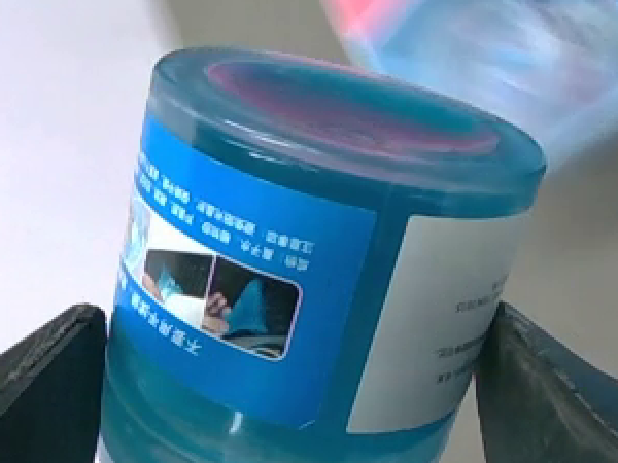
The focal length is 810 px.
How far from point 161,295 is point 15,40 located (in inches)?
20.12

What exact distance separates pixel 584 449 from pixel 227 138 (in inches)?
2.30

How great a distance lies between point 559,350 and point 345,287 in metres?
0.04

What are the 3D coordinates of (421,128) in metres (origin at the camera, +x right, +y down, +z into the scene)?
(0.018, -0.017, 0.130)

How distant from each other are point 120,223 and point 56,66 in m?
0.12

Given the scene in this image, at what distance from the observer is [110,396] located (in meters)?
0.14

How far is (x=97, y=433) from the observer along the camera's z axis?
138 mm

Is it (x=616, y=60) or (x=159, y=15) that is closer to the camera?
(x=616, y=60)

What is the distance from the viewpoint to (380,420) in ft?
0.40

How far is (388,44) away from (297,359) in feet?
0.67

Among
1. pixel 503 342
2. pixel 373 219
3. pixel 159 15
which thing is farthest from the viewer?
pixel 159 15

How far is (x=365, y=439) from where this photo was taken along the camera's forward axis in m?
0.12

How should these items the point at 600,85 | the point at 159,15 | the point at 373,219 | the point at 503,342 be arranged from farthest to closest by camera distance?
1. the point at 159,15
2. the point at 600,85
3. the point at 503,342
4. the point at 373,219

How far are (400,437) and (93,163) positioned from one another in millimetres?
482

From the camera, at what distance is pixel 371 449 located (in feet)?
0.40

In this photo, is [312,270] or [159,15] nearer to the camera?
[312,270]

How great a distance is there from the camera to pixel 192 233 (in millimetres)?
113

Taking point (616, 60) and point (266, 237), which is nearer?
point (266, 237)

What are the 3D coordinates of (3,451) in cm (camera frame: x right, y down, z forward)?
(-3.7, 2.7, 9.6)

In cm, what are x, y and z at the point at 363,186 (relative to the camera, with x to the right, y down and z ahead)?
(0.7, -0.6, 10.5)

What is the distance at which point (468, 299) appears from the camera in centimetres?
12.0

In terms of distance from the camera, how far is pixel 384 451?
0.407ft

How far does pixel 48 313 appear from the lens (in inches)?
20.71
